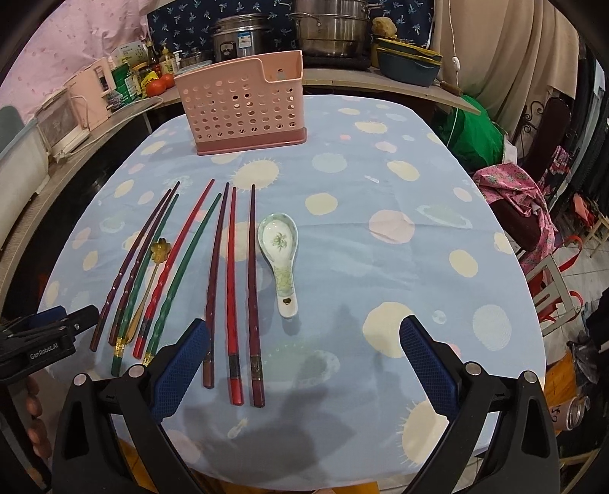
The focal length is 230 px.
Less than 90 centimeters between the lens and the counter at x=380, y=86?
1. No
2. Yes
2.
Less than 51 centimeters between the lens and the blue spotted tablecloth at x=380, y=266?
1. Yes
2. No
1.
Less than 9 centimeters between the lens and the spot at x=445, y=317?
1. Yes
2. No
2.
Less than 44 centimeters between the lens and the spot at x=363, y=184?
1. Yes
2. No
1.
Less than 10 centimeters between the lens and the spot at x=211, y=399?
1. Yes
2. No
2.
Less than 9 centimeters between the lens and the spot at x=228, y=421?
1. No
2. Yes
1.
